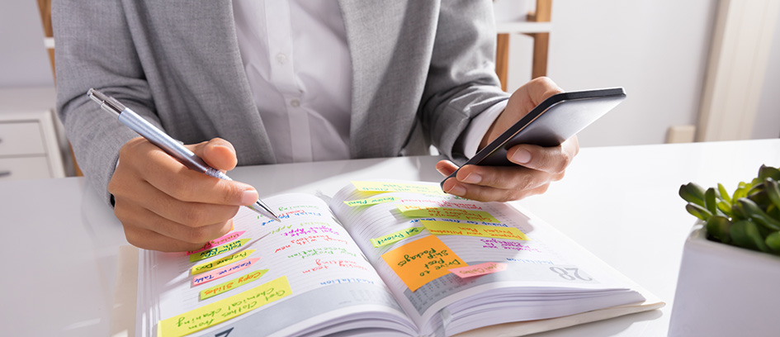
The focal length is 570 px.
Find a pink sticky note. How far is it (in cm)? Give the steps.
Location: (223, 271)
Endpoints: (192, 282), (259, 258)
Size in pixels = √((259 - 192)² + (282 - 258)²) = 71 px
True size ≈ 4.2 cm
Depth = focal length × true size / size in pixels = 570 × 4.2 / 71 = 33.7 cm
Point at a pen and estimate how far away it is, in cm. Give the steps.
Location: (166, 143)
Endpoints: (87, 92), (280, 220)
Size in pixels = √((280 - 87)² + (220 - 92)²) = 232 px
True size ≈ 14.4 cm
Depth = focal length × true size / size in pixels = 570 × 14.4 / 232 = 35.4 cm
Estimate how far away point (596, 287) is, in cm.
32.4
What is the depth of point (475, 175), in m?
0.417
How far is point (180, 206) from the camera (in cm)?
36.0
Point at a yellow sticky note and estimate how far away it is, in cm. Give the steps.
Location: (473, 230)
Endpoints: (420, 222), (529, 239)
Size in pixels = √((529 - 420)² + (239 - 222)²) = 110 px
True size ≈ 7.5 cm
Depth = focal length × true size / size in pixels = 570 × 7.5 / 110 = 38.9 cm
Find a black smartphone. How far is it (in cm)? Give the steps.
Location: (549, 124)
Endpoints: (442, 182), (621, 87)
Size in pixels = √((621 - 442)² + (182 - 87)²) = 203 px
True size ≈ 13.7 cm
Depth = focal length × true size / size in pixels = 570 × 13.7 / 203 = 38.5 cm
